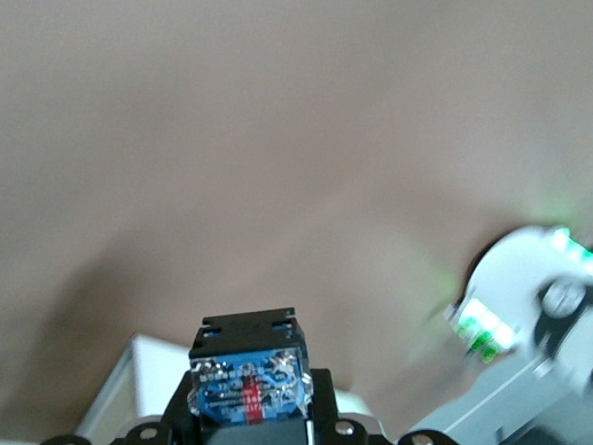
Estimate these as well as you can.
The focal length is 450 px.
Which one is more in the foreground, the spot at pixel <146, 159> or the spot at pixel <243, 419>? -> spot at pixel <243, 419>
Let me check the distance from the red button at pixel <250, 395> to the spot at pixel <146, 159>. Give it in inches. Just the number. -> 12.3
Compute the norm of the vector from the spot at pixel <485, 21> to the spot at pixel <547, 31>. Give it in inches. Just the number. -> 3.4
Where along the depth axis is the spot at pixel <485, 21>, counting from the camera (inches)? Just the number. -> 17.8
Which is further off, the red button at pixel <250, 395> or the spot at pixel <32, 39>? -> spot at pixel <32, 39>
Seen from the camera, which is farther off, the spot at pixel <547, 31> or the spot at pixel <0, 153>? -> spot at pixel <547, 31>
